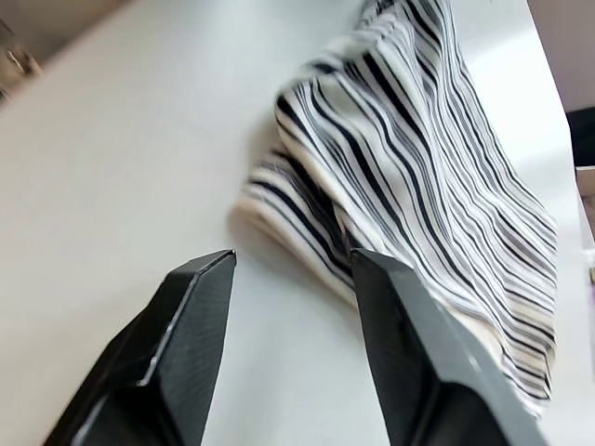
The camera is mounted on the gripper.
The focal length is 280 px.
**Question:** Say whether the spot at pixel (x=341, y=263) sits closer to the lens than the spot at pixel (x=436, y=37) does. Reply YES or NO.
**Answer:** YES

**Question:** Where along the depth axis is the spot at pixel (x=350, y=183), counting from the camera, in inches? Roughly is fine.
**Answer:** 6 inches

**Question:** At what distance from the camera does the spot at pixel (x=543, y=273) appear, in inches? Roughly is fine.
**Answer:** 11 inches

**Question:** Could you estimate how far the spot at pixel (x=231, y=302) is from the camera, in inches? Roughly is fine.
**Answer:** 4 inches

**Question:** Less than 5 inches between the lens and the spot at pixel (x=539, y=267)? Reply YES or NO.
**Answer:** NO

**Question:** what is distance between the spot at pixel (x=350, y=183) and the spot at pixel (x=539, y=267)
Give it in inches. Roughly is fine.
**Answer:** 10 inches

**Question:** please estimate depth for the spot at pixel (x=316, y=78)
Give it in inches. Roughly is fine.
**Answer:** 5 inches

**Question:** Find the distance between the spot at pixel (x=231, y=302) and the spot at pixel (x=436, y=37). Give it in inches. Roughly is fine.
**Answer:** 8 inches

